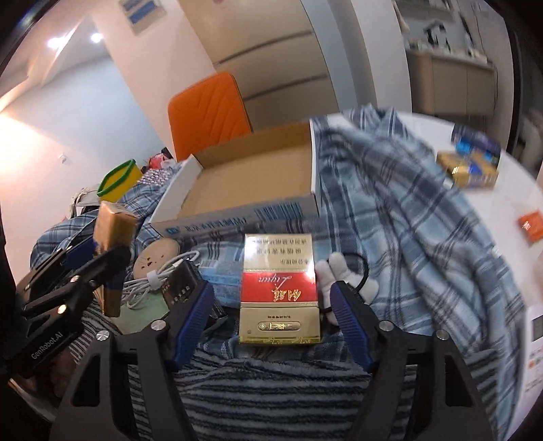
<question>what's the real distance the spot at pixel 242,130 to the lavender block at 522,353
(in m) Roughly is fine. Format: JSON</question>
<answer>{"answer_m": null}</answer>
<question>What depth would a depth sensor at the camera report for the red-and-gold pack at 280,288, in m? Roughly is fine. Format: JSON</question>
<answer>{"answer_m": 0.15}</answer>
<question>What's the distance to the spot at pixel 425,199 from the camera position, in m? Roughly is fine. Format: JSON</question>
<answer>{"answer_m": 0.16}</answer>
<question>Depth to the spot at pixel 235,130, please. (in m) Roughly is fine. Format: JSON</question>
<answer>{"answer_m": 0.61}</answer>
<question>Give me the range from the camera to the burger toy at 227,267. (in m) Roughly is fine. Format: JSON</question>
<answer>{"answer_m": null}</answer>
